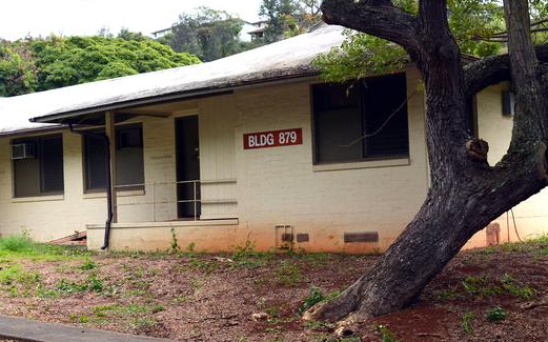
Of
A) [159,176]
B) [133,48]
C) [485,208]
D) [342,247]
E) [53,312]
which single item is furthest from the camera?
[133,48]

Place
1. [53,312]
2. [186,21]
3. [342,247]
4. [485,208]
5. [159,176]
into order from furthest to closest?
[186,21], [159,176], [342,247], [53,312], [485,208]

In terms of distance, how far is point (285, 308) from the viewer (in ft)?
32.6

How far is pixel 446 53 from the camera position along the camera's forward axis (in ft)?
29.7

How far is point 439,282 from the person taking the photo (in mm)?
9953

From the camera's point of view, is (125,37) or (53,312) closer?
(53,312)

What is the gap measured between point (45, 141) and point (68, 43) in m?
30.1

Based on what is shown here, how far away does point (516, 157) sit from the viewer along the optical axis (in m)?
8.57

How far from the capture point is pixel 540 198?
1583cm

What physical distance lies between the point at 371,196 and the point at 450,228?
535 cm

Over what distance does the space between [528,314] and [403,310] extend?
129 centimetres

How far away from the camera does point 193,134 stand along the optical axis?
17.8 metres

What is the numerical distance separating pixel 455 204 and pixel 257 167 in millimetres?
7014

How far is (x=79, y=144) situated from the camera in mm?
19906

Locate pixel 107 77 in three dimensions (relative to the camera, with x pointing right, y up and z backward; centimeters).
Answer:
(-933, 527, -4482)

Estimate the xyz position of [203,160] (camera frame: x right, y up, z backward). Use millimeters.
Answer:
(-1462, 219, -16687)

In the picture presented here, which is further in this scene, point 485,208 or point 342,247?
point 342,247

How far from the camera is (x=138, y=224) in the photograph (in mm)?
16966

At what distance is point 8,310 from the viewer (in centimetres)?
1086

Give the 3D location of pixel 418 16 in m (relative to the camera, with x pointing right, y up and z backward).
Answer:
(1.64, 1.77, -9.45)

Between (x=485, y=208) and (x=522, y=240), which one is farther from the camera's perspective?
(x=522, y=240)

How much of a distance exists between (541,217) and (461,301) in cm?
724

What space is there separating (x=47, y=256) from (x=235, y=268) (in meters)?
5.31
